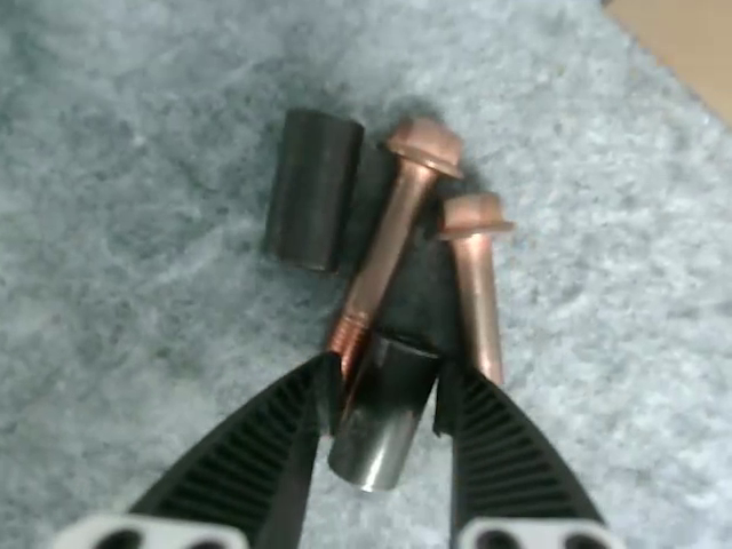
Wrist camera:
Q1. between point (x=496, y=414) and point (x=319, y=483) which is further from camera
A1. point (x=319, y=483)

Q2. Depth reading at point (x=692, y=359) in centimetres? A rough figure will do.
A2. ~12 cm

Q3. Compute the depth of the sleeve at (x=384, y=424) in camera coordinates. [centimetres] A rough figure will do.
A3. ~11 cm

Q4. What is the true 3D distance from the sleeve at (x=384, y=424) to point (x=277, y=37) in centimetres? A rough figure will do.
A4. ~9 cm

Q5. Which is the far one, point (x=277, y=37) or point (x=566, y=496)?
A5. point (x=277, y=37)

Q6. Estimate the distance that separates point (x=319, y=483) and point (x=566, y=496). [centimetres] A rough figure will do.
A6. ~7 cm

